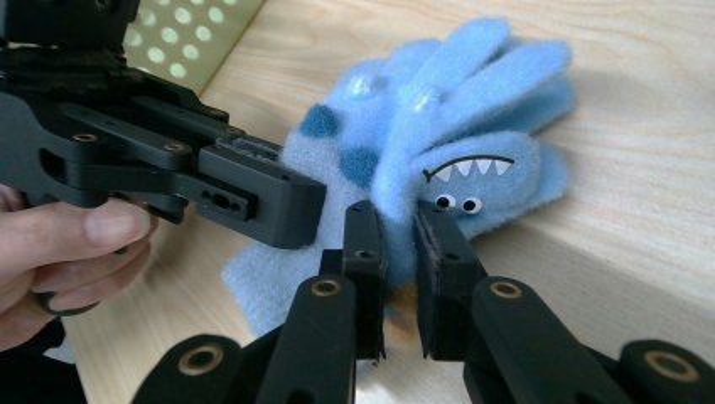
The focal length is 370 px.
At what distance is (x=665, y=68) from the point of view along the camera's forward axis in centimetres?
10.7

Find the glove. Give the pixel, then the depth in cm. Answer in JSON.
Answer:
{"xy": [454, 143], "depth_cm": 9.6}

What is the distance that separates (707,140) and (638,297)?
46mm

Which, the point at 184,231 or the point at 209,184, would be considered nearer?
the point at 209,184

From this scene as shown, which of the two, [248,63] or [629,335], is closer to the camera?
[629,335]

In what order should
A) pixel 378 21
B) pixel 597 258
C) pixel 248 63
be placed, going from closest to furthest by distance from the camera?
pixel 597 258, pixel 378 21, pixel 248 63

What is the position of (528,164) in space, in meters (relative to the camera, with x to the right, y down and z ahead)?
(0.043, -0.010, 0.090)

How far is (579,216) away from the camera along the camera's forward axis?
10.6 centimetres

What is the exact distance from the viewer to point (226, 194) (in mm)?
108

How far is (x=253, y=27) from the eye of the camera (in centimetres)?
25.1

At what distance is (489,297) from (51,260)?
0.476ft

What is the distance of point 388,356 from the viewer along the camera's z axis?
0.395 ft

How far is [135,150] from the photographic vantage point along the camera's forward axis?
0.109m

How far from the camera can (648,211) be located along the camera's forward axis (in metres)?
0.098

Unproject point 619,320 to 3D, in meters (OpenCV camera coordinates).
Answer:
(0.067, 0.030, 0.093)

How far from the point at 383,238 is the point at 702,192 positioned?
3.24 inches

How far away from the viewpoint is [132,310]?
0.206 metres

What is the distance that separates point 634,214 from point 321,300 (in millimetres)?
90
